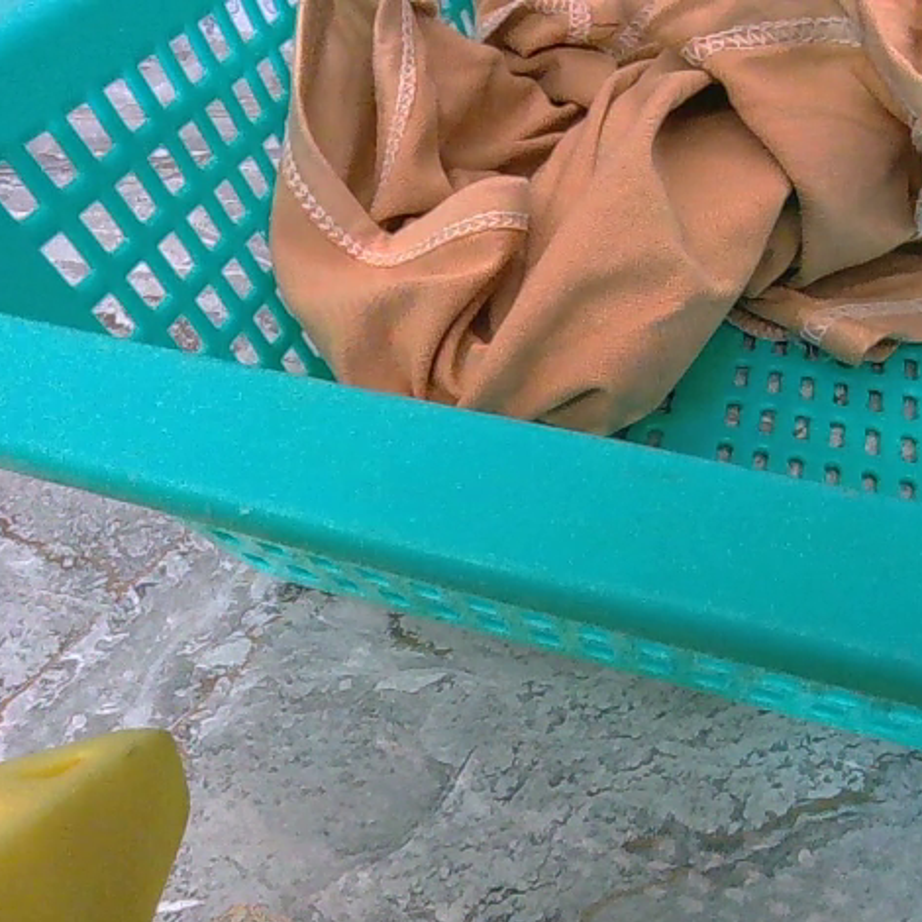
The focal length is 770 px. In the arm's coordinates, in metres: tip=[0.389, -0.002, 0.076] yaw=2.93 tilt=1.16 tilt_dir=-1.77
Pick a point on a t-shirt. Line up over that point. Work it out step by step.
T-shirt: pixel (591, 197)
Going straight down, the gripper lands at: (562, 761)
Gap right in the image ≈ 0.008 m
Gap up in the image ≈ 0.114 m
Image right, in the arm's axes = (cos(yaw), sin(yaw)) = (cos(2.93), sin(2.93)) = (-0.978, 0.210)
Image up, in the arm's axes = (-sin(yaw), cos(yaw)) = (-0.210, -0.978)
Move = gap right · image right + gap up · image up = 0.008 · (-0.978, 0.210) + 0.114 · (-0.210, -0.978) = (-0.032, -0.110) m
Target = tip + move = (0.389, -0.002) + (-0.032, -0.110) = (0.357, -0.112) m
Length of the move = √((-0.032)² + (-0.110)²) = 0.115 m
Lined up already (within 0.02 m)? 0.115 ≥ 0.02, so no
